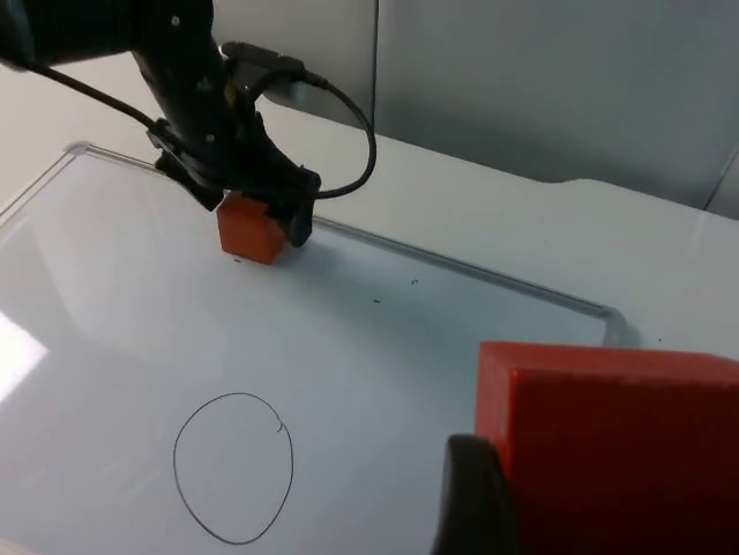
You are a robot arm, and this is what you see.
The distance between the lens and the circle at (x=233, y=466) is 20.9 inches.
From the look of it, the spot at (x=704, y=232) is 28.5 inches from the camera.
Of the pair the spot at (x=599, y=493) and the spot at (x=610, y=60), the one farther out is the spot at (x=610, y=60).
The vector from the spot at (x=672, y=333) to the circle at (x=233, y=466) has a length of 15.8 inches.
From the look of it, the spot at (x=470, y=453) is 4.2 inches from the camera.
Between the spot at (x=672, y=333) and the spot at (x=325, y=518), the one more in the foreground is the spot at (x=325, y=518).
The spot at (x=232, y=409) is at a depth of 22.1 inches.
